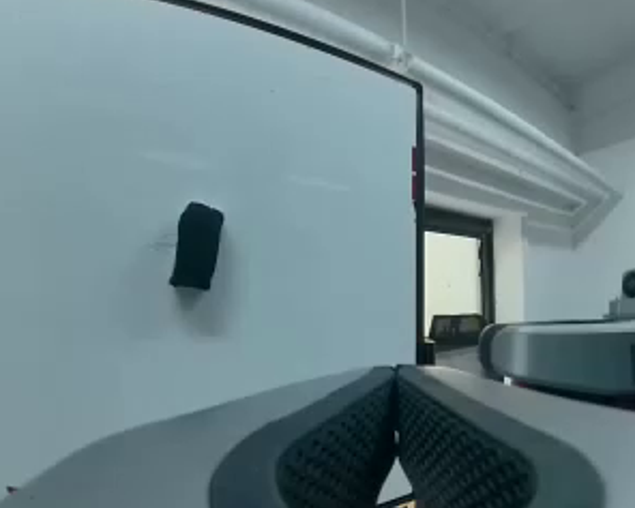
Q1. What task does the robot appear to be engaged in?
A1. Possibly erasing the whiteboard

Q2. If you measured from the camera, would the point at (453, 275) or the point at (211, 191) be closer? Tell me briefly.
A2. The nearer one is the point at (211, 191).

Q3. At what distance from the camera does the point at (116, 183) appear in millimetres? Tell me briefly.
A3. Somewhere near 457 mm.

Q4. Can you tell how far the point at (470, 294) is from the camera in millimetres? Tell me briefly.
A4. 2252 mm or so.

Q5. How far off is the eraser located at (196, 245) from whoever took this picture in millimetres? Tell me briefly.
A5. I'd estimate 456 mm.

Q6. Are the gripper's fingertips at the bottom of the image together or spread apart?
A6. Together at the tips

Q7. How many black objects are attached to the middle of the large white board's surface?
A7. There is one black object on the board's surface.

